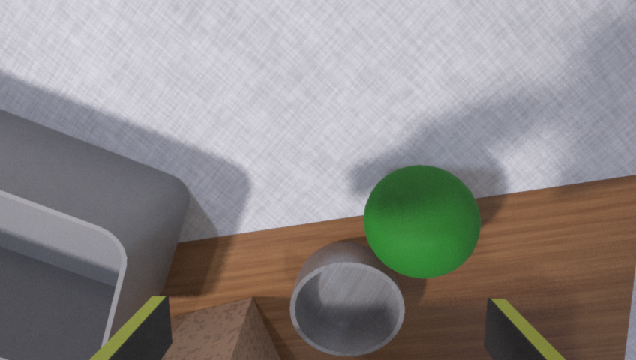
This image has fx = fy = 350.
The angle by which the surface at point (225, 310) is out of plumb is 0 degrees.
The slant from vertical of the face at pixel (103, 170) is 0 degrees.
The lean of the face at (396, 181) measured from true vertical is 12 degrees.
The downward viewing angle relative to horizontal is 71 degrees.
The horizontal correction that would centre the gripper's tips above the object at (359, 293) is 5.1 centimeters.
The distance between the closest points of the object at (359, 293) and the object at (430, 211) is 0.7 centimeters.
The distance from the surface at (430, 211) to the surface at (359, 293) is 8.1 centimeters.
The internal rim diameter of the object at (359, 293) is 5.2 centimeters.
